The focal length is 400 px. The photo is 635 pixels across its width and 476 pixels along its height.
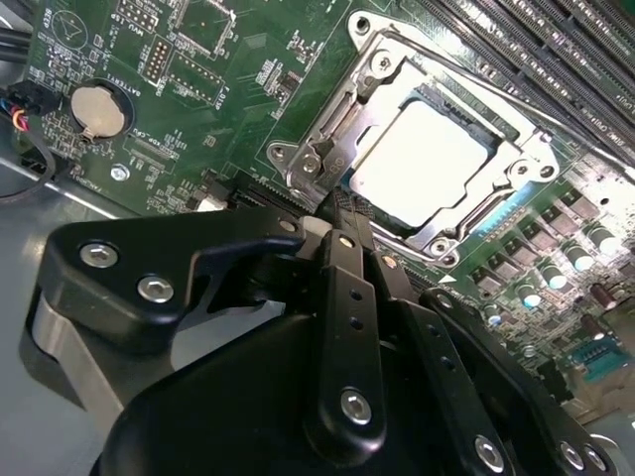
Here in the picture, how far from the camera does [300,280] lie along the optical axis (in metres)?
0.113

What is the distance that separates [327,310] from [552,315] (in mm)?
172

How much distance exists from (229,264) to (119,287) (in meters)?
0.031

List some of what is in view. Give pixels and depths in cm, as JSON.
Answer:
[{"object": "green motherboard", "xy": [199, 99], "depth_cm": 14.9}, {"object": "silver cpu cover", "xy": [362, 83], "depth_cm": 13.9}, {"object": "pale cpu", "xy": [422, 160], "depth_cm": 15.0}]

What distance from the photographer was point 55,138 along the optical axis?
161 millimetres

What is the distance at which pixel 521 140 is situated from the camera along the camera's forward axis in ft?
0.493

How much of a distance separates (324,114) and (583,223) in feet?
0.402

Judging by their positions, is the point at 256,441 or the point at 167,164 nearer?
the point at 256,441

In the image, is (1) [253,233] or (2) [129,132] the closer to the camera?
(1) [253,233]

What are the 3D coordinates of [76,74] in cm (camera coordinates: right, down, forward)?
(-9.0, -6.1, 14.6)

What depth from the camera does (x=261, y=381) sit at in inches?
2.64

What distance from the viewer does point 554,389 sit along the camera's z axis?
21.4 centimetres

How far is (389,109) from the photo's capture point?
0.140 metres

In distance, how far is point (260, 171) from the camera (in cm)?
16.5

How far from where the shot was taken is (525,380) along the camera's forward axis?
0.314ft

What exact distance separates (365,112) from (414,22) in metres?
0.033

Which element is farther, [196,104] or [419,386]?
[196,104]

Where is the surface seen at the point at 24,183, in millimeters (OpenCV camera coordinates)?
(-118, -21, 158)
